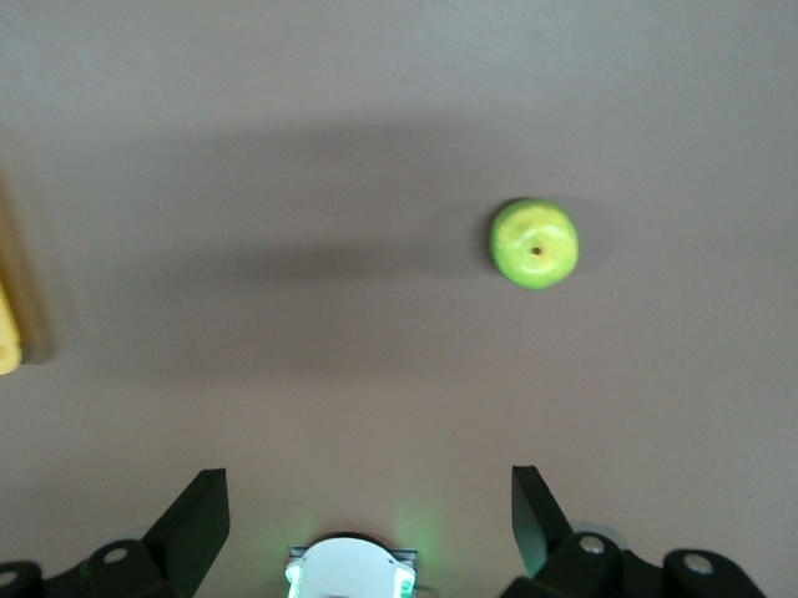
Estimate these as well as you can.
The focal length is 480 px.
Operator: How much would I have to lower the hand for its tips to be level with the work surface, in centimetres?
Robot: 34.9 cm
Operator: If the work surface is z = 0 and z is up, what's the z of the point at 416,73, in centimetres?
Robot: 0.0 cm
